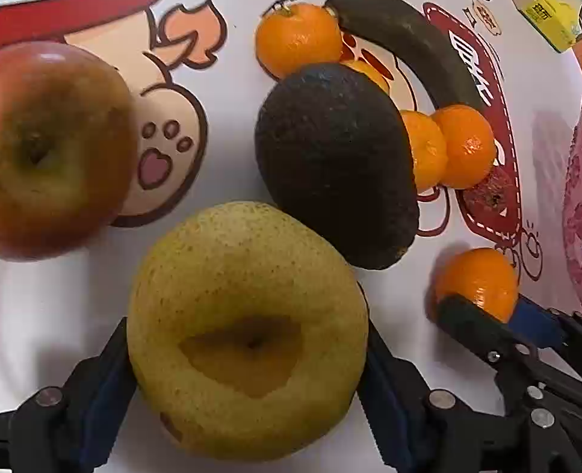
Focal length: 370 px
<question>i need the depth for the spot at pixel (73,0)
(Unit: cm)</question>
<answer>~12.7cm</answer>
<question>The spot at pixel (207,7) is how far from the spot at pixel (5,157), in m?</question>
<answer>~0.138m</answer>
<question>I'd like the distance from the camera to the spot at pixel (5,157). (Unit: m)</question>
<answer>~0.065m</answer>
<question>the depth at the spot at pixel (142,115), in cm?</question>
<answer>~13.4cm</answer>
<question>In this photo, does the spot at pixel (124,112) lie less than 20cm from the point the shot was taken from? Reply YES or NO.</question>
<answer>YES</answer>
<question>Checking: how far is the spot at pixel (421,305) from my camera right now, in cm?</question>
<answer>~18.0cm</answer>
